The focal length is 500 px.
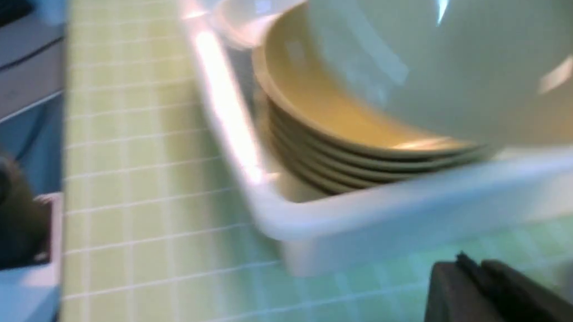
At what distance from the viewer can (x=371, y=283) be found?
484mm

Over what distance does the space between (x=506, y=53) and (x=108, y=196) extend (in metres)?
0.411

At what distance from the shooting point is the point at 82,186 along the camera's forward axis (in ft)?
1.811

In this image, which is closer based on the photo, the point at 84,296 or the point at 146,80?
the point at 84,296

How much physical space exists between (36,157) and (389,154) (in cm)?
79.3

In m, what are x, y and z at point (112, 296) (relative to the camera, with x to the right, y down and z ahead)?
(-0.161, 0.126, 0.468)

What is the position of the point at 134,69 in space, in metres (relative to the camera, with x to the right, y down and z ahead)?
(-0.207, -0.124, 0.688)

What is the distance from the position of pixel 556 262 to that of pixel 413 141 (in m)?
0.214

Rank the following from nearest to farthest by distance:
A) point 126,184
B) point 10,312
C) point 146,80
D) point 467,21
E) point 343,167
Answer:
point 467,21 → point 343,167 → point 10,312 → point 126,184 → point 146,80

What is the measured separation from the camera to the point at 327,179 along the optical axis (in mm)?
426

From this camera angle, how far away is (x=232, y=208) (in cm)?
53.7

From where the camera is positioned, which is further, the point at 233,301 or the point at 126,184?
the point at 126,184

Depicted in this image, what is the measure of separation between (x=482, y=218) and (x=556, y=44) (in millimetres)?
203

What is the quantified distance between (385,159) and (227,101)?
0.480 ft

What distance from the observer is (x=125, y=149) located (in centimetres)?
59.0

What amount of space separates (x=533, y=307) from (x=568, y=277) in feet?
1.213

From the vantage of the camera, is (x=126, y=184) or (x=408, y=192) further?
(x=126, y=184)

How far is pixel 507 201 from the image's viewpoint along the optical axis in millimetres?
466

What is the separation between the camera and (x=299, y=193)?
0.465 meters

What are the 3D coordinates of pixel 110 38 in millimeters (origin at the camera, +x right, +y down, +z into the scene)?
(-254, -176, 733)

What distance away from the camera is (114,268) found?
488mm

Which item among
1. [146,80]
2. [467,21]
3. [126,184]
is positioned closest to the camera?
[467,21]

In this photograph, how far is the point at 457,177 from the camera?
0.397 metres
